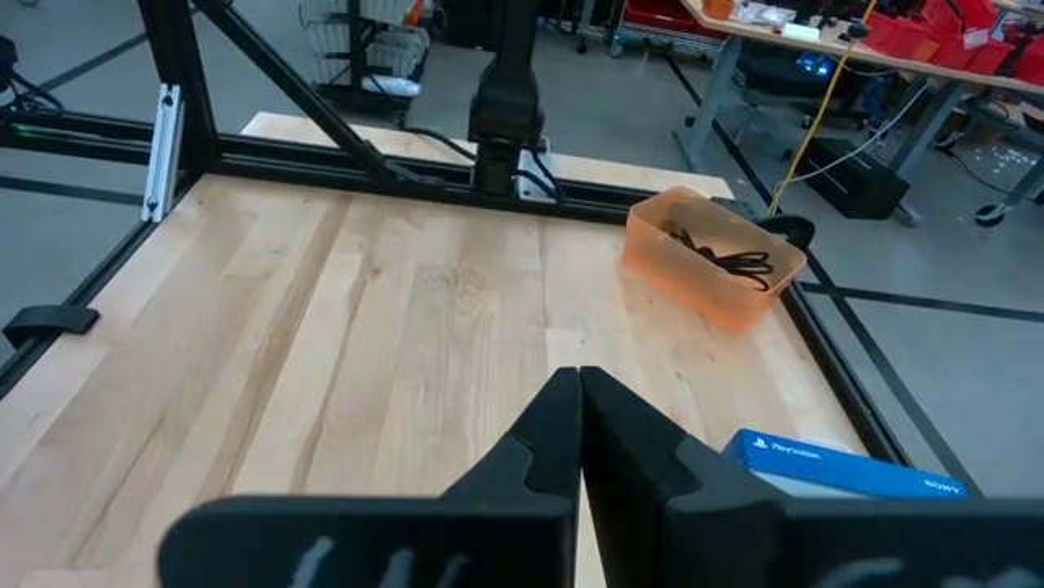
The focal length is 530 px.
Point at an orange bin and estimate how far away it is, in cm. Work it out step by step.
Pixel: (723, 294)
Edges: (636, 206), (773, 298)
Apparent span = √((773 − 636)² + (298 − 206)²) = 165 px
Actual span ≈ 18.5 cm
Distance from the camera = focal length × actual span / apparent span = 530 × 18.5 / 165 = 59.4 cm
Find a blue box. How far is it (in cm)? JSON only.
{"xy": [809, 471], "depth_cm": 37.8}
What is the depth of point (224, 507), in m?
0.04
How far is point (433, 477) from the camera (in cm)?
39.8
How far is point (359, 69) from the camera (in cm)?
243.5
